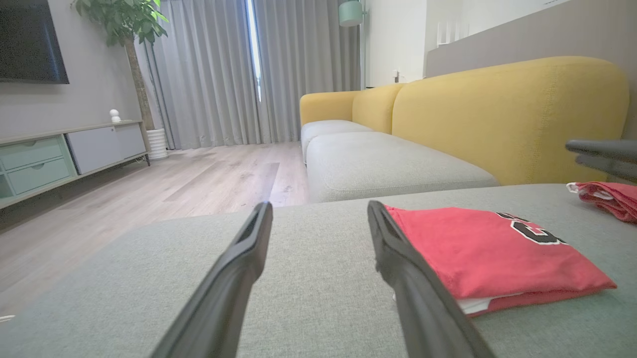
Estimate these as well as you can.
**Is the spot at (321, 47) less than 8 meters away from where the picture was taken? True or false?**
True

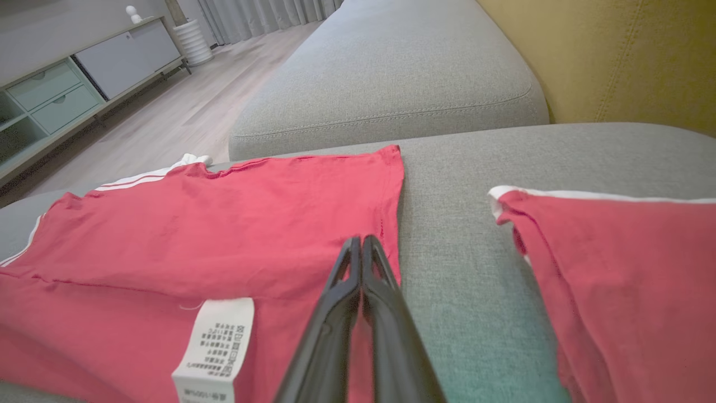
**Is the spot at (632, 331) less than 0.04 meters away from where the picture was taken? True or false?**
False

